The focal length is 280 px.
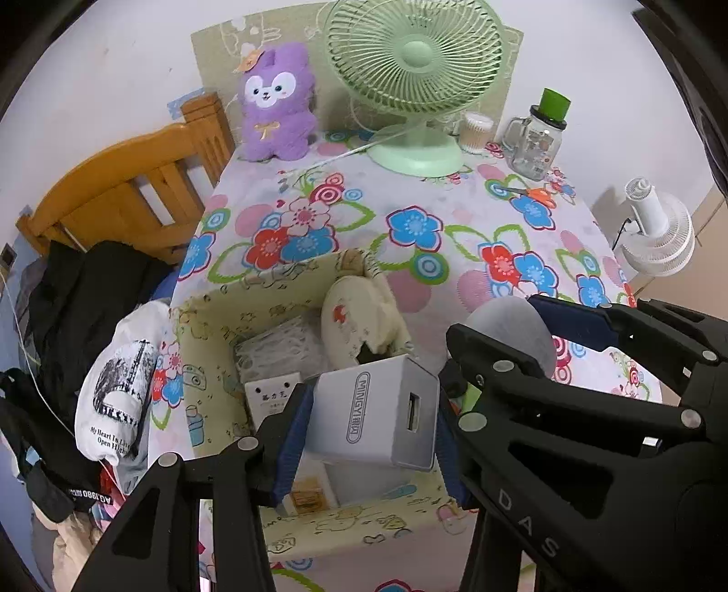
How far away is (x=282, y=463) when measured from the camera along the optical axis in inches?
2.72

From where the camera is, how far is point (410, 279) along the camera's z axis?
0.313 m

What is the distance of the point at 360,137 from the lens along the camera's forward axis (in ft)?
1.505

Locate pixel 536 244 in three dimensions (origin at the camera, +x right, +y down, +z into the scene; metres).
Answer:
(0.248, -0.108, 0.347)

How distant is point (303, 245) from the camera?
33.5cm

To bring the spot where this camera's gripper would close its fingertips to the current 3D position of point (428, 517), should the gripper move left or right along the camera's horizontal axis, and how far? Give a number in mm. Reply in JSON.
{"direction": "right", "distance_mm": 37}

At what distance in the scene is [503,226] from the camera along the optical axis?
359mm

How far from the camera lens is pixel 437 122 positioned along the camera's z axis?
1.511ft

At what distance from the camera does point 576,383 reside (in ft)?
0.845

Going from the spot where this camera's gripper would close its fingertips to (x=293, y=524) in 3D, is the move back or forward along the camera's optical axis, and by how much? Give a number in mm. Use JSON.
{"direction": "forward", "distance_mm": 32}

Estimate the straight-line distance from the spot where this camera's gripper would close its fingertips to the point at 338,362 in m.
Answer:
0.088

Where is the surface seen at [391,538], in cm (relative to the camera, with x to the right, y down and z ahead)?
(1.4, 12.7, 12.4)

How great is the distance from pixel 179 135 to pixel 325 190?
1.145 ft

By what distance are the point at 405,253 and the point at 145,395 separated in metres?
0.503

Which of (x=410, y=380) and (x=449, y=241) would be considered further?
(x=449, y=241)

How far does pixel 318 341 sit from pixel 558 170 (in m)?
0.630

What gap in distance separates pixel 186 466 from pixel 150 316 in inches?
22.07

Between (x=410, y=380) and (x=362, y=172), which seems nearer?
(x=410, y=380)

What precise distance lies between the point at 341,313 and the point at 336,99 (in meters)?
0.459

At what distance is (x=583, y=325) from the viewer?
0.100 meters

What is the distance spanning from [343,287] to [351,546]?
6.99 inches

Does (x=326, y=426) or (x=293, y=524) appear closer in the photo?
(x=326, y=426)

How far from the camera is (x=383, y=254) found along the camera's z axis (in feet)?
1.079

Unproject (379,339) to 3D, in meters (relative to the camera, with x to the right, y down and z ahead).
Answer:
(0.008, 0.014, 0.180)

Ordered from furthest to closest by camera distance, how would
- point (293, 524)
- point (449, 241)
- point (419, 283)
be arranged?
point (449, 241)
point (419, 283)
point (293, 524)

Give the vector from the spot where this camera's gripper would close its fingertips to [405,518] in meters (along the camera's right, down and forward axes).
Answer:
(0.023, 0.086, 0.005)

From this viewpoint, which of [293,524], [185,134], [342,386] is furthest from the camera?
[185,134]
